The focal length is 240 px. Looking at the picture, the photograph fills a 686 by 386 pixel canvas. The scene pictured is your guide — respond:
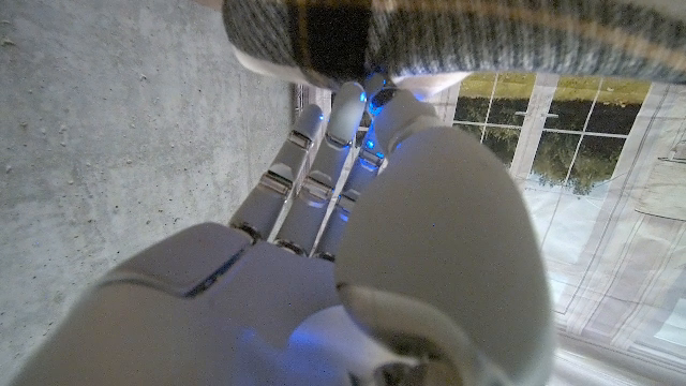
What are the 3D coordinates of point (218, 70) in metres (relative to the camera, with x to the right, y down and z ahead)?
(-0.304, -0.283, 0.559)

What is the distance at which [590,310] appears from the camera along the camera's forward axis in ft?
2.017

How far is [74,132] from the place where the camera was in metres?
0.362

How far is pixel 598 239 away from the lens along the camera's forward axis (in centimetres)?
56.5

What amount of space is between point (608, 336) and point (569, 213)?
0.328 meters

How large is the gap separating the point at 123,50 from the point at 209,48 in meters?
0.170

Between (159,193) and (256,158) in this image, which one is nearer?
(159,193)

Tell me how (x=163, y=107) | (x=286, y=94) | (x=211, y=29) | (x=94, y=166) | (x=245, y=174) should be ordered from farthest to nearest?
(x=286, y=94) > (x=245, y=174) > (x=211, y=29) > (x=163, y=107) > (x=94, y=166)

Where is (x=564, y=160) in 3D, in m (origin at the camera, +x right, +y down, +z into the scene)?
(0.501, -0.087, 0.552)

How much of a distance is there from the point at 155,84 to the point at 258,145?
301 mm

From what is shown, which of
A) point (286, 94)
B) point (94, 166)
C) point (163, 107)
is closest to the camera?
point (94, 166)

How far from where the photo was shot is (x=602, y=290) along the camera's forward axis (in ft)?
1.932

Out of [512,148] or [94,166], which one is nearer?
[94,166]

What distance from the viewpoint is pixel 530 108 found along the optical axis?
553mm

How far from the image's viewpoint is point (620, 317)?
59.3 centimetres

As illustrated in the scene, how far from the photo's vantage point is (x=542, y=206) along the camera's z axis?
1.941 feet

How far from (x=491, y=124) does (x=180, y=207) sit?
2.489 ft

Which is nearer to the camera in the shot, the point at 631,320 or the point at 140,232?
the point at 140,232

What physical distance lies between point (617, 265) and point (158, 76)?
1061 mm

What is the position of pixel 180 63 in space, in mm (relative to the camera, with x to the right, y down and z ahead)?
(-337, -256, 481)

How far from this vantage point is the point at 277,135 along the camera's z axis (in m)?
0.803

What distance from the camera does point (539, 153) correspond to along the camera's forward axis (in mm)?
568

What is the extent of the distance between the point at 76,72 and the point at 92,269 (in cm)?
29.5
